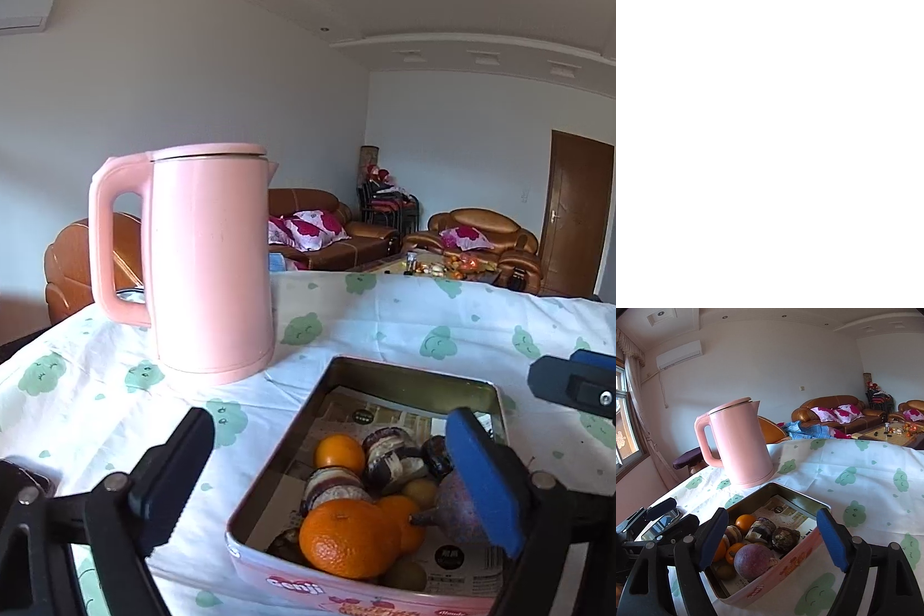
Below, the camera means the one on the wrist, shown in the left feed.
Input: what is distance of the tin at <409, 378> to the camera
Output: Maybe 0.28 m.
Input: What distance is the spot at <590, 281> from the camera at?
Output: That's 3.18 m.
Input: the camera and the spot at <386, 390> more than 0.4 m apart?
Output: no
